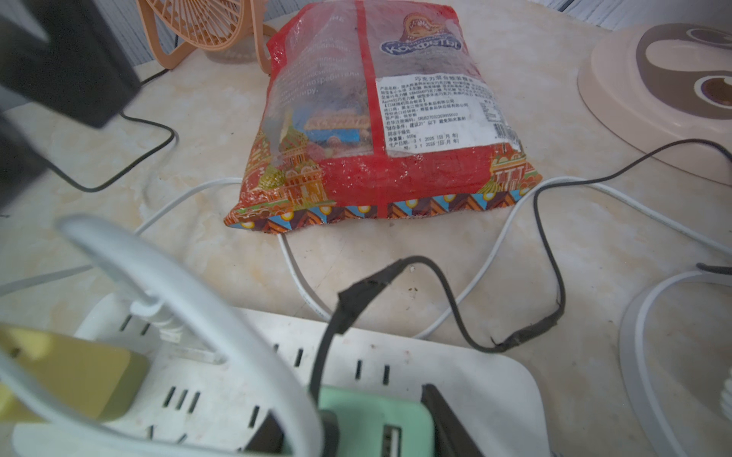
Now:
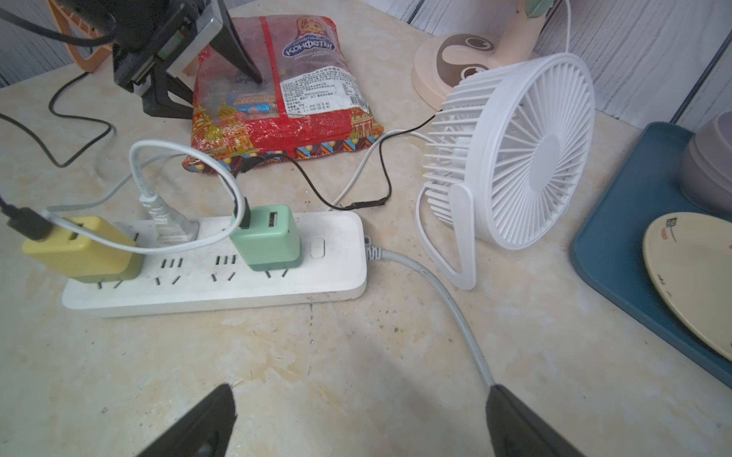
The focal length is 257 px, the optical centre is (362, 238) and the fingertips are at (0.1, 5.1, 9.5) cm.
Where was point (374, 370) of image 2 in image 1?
out of view
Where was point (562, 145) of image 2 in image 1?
out of view
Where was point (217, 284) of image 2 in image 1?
out of view
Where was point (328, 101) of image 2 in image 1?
[457, 131]
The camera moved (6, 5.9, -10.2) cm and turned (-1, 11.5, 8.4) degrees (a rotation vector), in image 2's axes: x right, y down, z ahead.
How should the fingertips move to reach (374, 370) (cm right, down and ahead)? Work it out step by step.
Same point in image 1: out of view, so can't triangulate
Depth ≈ 19.3 cm
Right of the camera ≈ 0.9 cm
Down from the camera ≈ 9.3 cm
From the fingertips = (right, down, depth) - fingertips = (0.9, 9.3, 19.3) - (0.1, 5.1, 9.5) = (0.8, 4.2, 9.8) cm
Between the fingers? no
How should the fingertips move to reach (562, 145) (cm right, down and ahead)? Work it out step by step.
Same point in image 1: out of view, so can't triangulate
Depth ≈ 19.0 cm
Right of the camera ≈ 14.9 cm
Down from the camera ≈ -6.5 cm
From the fingertips = (right, down, depth) - fingertips = (14.9, -6.5, 19.0) - (0.1, 5.1, 9.5) = (14.8, -11.6, 9.5) cm
Between the fingers? no
